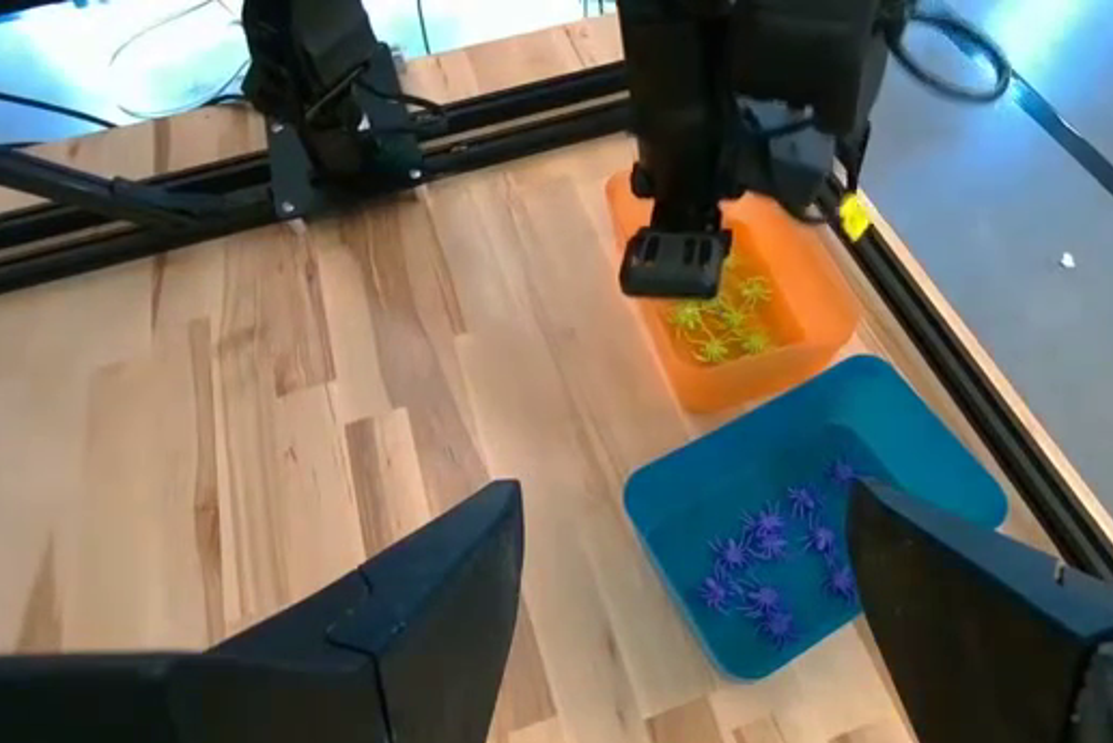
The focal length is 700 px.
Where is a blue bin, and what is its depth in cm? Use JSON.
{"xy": [847, 429], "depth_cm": 47.2}
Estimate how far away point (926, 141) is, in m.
1.90
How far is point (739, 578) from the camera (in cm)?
42.2
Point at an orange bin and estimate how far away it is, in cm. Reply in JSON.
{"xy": [819, 309], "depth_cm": 51.6}
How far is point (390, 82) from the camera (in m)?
0.64
